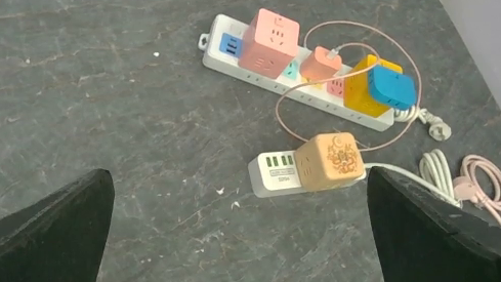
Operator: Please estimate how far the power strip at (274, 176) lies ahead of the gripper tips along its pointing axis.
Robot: About 21.2 centimetres
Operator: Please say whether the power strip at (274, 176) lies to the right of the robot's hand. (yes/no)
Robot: Yes
